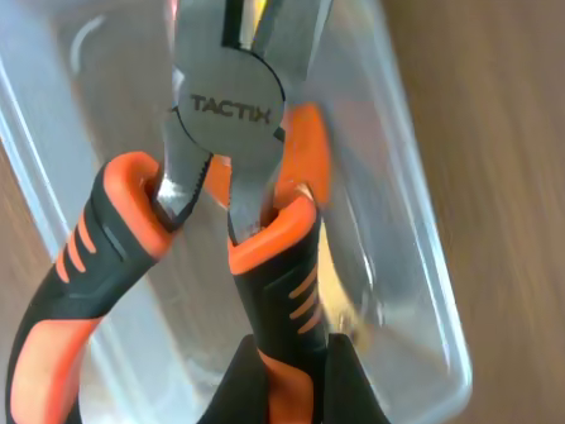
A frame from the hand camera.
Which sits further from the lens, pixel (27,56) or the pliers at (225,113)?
pixel (27,56)
